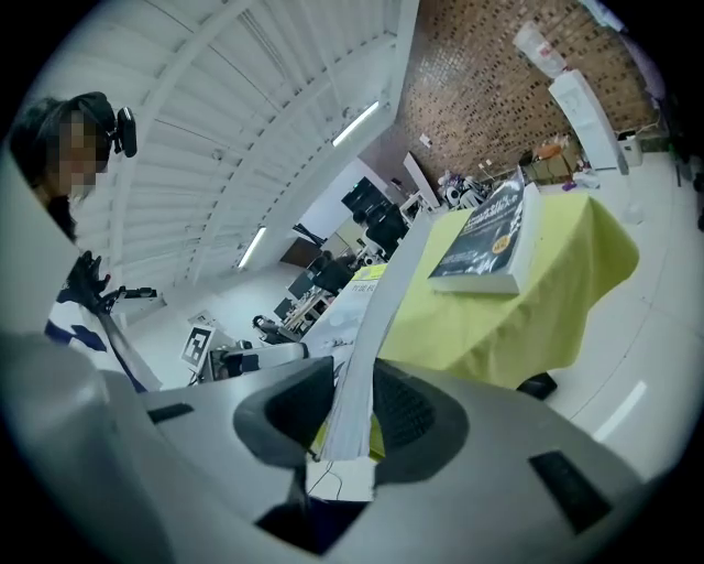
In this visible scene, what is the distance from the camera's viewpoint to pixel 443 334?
235mm

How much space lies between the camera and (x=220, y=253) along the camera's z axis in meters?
3.26

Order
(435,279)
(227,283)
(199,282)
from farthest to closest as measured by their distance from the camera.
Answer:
(227,283) → (199,282) → (435,279)

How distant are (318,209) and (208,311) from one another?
21.214 feet

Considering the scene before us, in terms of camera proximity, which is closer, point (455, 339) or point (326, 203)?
point (455, 339)

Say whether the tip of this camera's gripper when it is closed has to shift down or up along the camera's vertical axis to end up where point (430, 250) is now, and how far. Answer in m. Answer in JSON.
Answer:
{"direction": "up", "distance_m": 0.159}

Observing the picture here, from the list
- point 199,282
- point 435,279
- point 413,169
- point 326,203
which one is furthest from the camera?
point 326,203

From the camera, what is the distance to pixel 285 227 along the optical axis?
4.50 m

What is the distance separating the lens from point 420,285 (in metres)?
0.40

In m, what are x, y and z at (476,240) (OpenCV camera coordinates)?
(0.233, -0.077, 0.266)

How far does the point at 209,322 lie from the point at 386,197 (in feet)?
28.87

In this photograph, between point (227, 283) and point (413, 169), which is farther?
point (413, 169)

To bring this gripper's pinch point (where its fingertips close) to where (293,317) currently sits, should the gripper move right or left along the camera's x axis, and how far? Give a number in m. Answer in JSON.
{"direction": "left", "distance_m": 1.170}

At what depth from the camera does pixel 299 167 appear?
322.7 cm

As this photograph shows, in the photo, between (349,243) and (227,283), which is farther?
(349,243)

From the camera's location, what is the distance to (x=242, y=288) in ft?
13.15

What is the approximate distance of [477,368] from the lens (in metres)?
0.18

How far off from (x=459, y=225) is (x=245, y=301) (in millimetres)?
4540

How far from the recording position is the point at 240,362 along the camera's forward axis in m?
0.17

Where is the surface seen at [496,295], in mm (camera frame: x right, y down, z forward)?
(209, 20, 198)

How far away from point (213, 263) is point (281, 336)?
2.61 m

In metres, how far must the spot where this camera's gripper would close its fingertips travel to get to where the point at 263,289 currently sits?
5.15

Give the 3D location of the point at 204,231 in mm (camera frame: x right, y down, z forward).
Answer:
(-2588, -878, 2291)

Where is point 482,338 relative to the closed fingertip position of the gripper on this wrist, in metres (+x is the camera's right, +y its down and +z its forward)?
(0.174, 0.020, 0.071)

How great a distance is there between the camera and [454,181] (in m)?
3.08

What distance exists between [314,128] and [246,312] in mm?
4176

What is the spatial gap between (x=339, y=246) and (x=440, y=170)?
172.63 inches
